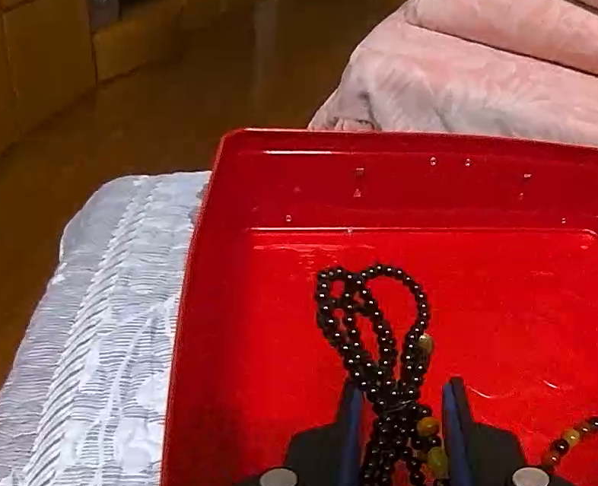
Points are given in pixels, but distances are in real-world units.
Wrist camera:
1. Give me the direct distance from the point at <486, 374> to the point at <252, 56>.
Approx. 1904 millimetres.
2. Do you think the point at <569, 256> or the point at <252, 56> is closer to the camera?
The point at <569, 256>.
3. Estimate how far from the lens the point at <558, 459> is.
Approx. 160 millimetres.
4. Need depth of the point at <486, 374> from the camera.
Approx. 201 millimetres.
5. Distance between the point at <569, 256> and the point at <65, 89> please
Approx. 1640 millimetres.
